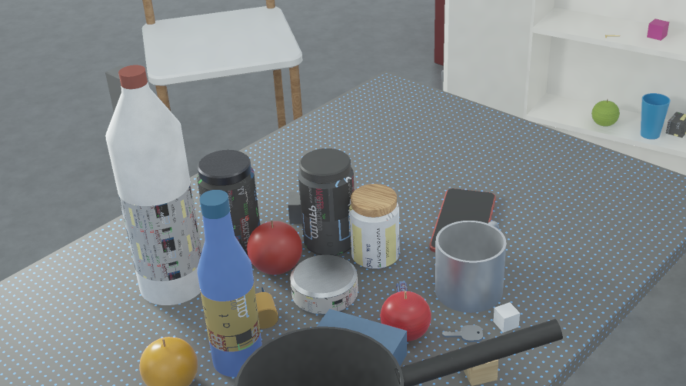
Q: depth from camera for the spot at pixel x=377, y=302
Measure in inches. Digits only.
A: 44.5
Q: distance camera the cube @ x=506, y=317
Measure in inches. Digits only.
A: 41.8
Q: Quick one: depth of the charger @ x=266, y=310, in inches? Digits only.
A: 42.6
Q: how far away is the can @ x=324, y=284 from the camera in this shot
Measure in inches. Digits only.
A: 43.7
